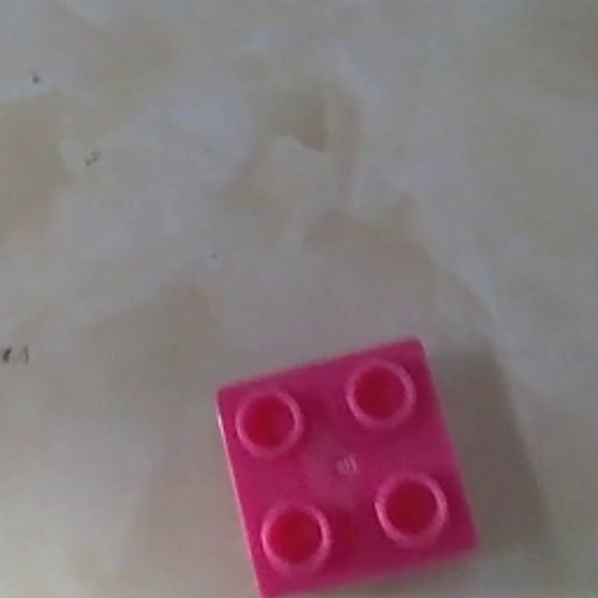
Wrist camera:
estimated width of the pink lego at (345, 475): 3 centimeters
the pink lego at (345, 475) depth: 13 centimeters
